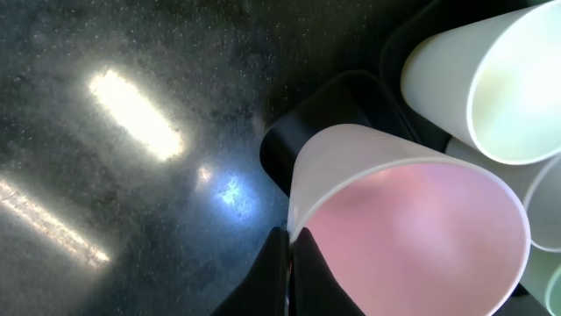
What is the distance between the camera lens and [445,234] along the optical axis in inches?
4.67

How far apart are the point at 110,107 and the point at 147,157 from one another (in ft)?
0.13

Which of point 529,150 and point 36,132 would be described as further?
point 36,132

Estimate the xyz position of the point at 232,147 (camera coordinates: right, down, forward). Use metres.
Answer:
(-0.030, -0.009, 0.209)

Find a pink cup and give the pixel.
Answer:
(403, 220)

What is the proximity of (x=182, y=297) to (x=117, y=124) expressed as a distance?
0.15 m

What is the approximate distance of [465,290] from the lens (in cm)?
10.6

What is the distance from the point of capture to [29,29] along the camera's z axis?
17.0 centimetres

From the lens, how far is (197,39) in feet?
0.60

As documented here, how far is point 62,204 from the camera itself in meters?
0.21

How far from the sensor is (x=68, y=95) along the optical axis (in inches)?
7.23

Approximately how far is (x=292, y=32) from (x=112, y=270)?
229mm

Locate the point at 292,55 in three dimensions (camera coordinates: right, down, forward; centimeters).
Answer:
(1.2, -7.0, 19.3)

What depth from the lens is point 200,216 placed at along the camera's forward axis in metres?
0.22

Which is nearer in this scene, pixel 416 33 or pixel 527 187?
pixel 527 187

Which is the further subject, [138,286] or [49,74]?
[138,286]

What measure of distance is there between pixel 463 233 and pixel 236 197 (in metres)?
0.15

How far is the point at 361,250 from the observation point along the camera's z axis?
13.7 cm
